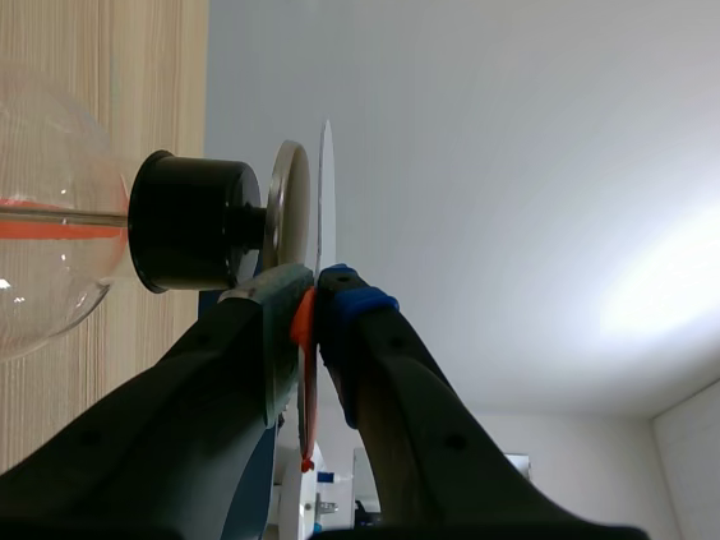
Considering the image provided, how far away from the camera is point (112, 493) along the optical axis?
0.06m

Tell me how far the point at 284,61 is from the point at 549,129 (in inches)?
23.28

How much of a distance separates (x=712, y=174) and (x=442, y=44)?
0.78 meters

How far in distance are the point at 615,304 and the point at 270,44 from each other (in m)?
1.46

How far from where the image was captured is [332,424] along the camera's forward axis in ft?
8.85

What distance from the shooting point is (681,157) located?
1.16 metres

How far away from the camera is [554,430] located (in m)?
2.67

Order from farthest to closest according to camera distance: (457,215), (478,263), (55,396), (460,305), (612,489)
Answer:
(612,489) → (460,305) → (478,263) → (457,215) → (55,396)

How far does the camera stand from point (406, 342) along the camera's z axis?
0.09m

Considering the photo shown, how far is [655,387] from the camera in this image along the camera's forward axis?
2344mm

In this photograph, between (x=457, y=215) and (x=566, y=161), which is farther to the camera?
(x=457, y=215)

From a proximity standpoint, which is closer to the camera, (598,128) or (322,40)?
(322,40)

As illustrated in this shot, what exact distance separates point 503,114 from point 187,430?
3.646 ft

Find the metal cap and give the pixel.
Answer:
(285,206)

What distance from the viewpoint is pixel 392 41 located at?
927 mm

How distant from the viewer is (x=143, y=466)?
0.06 metres

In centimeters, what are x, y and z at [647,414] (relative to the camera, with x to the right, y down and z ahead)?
(153.4, 76.9, 262.1)

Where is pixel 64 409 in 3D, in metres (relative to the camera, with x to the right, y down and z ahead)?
(-0.177, 0.083, 0.297)
